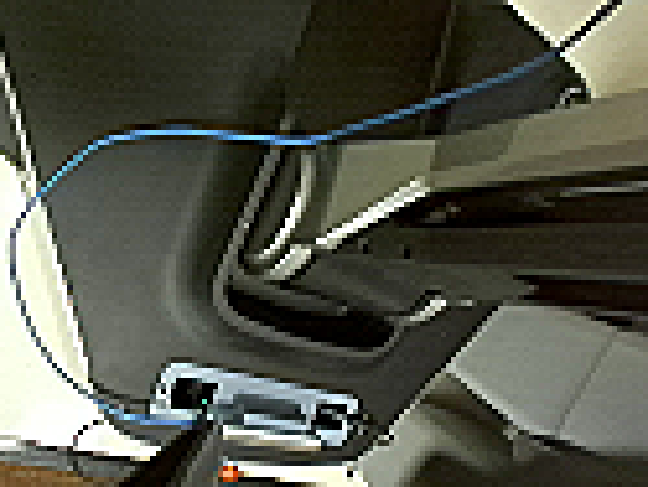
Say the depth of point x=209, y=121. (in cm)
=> 37.3
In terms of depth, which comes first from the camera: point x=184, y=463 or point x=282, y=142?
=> point x=184, y=463
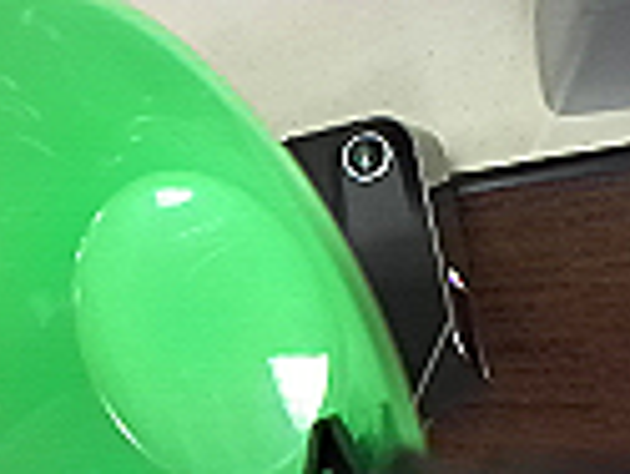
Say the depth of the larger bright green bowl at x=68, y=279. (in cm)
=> 18.1
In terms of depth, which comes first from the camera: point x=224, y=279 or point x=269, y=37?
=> point x=224, y=279
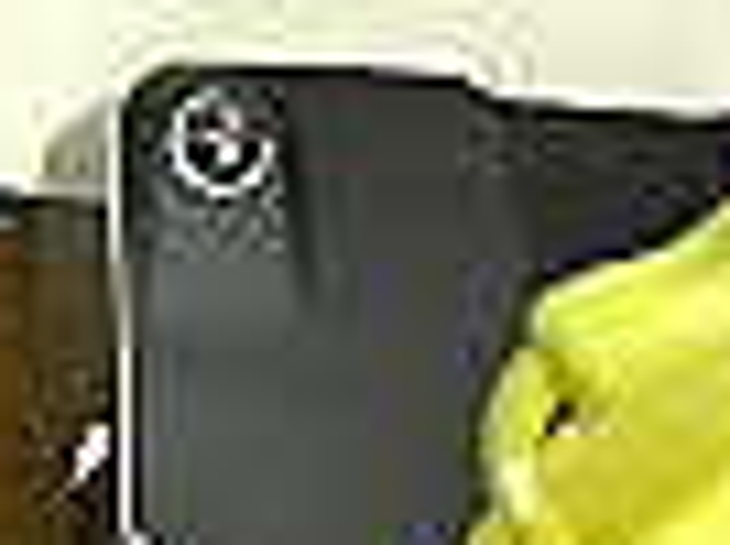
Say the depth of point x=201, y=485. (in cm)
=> 44.1
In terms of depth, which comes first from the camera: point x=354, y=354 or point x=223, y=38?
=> point x=354, y=354
